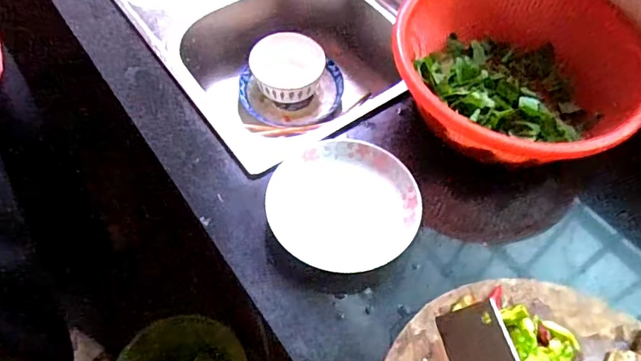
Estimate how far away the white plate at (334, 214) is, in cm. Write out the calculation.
Edge pixels: (264, 205), (422, 205)
Actual size ≈ 18.6 cm
Apparent size = 422 - 264 = 158 px
Focal length ≈ 500 px
Distance = focal length · actual size / apparent size = 500 · 18.6 / 158 = 58.9 cm
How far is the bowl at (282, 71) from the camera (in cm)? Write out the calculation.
Edge pixels: (247, 63), (326, 63)
Actual size ≈ 13.9 cm
Apparent size = 326 - 247 = 79 px
Distance = focal length · actual size / apparent size = 500 · 13.9 / 79 = 88.0 cm
